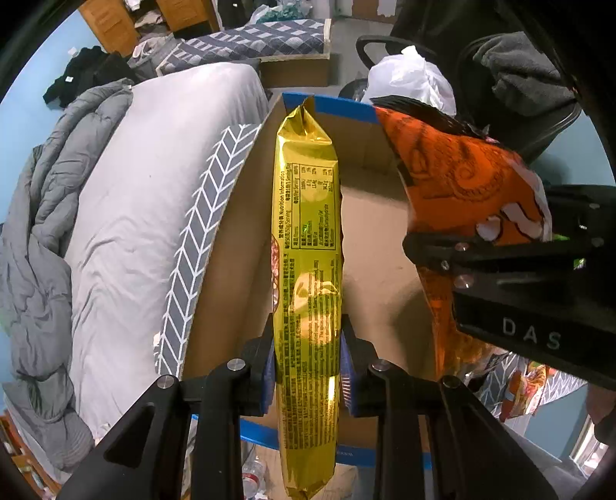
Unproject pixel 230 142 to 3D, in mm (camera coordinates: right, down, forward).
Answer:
(-114, -174, 312)

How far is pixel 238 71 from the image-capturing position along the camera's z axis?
0.737 meters

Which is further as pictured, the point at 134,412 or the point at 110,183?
the point at 110,183

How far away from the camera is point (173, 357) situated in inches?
9.54

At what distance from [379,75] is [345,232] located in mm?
472

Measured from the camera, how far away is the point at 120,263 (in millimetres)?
558

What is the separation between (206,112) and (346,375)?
0.885 meters

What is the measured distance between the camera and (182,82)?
0.731 meters

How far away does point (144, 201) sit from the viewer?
0.596 m

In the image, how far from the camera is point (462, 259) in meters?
0.078

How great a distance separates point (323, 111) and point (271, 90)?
4.646 feet

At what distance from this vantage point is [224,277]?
18.7cm

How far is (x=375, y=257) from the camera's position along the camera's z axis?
0.261 m

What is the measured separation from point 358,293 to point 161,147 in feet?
2.619

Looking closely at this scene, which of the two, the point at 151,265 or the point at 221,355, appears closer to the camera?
the point at 221,355

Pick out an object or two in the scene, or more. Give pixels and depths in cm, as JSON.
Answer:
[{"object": "cardboard box", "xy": [377, 246], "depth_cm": 26.3}]

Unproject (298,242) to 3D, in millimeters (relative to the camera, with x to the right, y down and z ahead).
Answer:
(-3, -6, 91)
